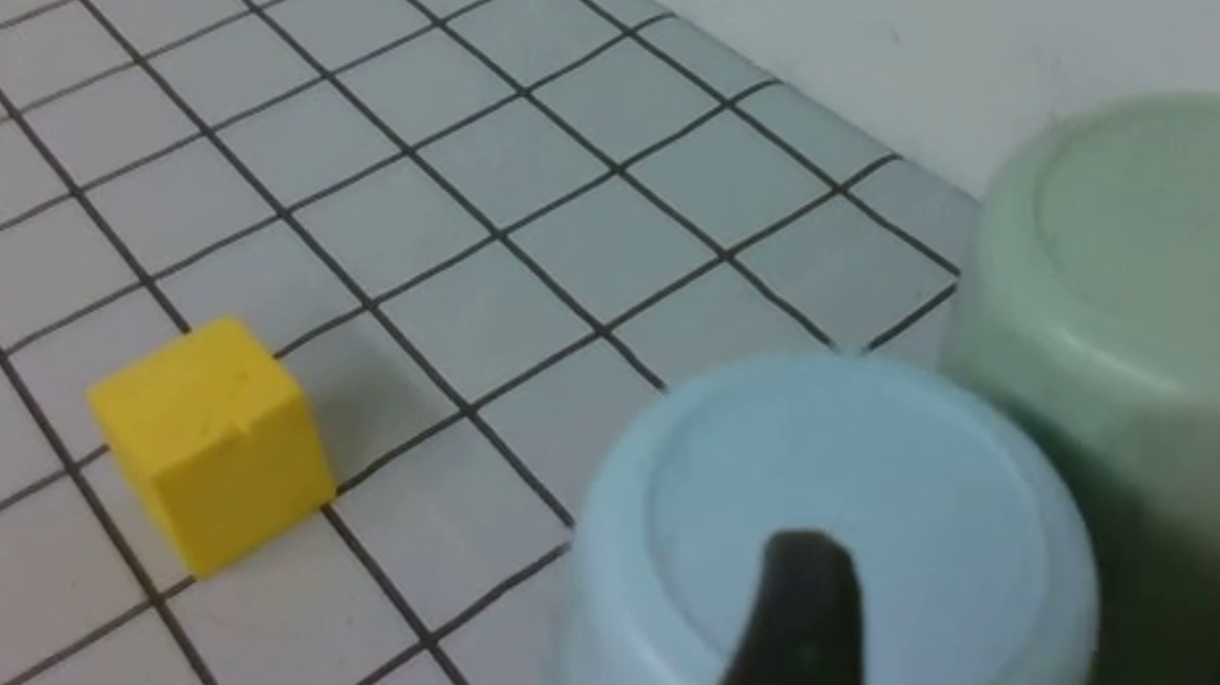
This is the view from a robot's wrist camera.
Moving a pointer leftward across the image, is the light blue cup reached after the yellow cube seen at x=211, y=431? No
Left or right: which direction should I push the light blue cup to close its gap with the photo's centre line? Left
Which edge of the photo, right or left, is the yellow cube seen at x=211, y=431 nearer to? Left
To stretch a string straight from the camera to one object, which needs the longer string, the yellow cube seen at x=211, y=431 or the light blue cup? The yellow cube
